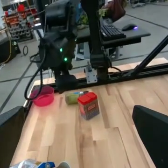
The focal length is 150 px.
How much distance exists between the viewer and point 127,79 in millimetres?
747

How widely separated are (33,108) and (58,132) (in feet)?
0.695

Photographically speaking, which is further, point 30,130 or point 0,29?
point 0,29

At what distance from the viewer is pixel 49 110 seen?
2.120ft

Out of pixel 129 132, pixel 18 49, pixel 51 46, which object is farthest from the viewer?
pixel 18 49

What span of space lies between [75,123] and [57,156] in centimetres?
14.1

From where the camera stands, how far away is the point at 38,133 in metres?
0.537

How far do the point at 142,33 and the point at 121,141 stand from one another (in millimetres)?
903

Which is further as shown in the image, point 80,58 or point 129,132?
point 80,58

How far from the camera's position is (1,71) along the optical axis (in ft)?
11.522

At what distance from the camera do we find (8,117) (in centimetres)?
8.0

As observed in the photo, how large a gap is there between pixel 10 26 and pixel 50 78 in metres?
4.807

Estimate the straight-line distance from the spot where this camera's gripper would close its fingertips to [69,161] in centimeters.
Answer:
37.9

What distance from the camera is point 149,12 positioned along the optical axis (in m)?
5.603

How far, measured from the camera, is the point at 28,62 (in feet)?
12.153

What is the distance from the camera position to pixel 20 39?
497.7 cm

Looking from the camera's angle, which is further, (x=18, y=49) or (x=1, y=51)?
(x=18, y=49)

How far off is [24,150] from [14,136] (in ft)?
1.523

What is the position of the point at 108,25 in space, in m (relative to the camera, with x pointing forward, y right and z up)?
(1.400, 0.219, 0.522)

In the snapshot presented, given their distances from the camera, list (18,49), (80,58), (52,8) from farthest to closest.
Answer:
1. (18,49)
2. (80,58)
3. (52,8)

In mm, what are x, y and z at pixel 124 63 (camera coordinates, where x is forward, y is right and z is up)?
(2674, 672, 344)

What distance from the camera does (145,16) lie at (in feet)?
17.252

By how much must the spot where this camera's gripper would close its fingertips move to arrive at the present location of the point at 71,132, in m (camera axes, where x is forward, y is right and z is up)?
(0.410, -0.041, -0.149)

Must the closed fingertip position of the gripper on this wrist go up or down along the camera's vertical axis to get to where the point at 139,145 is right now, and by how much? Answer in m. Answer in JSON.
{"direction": "down", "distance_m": 0.153}

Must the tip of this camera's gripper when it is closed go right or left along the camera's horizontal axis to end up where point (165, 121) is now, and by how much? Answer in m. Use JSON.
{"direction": "right", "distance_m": 0.045}

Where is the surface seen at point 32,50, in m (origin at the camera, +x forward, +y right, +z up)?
(4.498, -1.575, 1.027)

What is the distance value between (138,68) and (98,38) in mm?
235
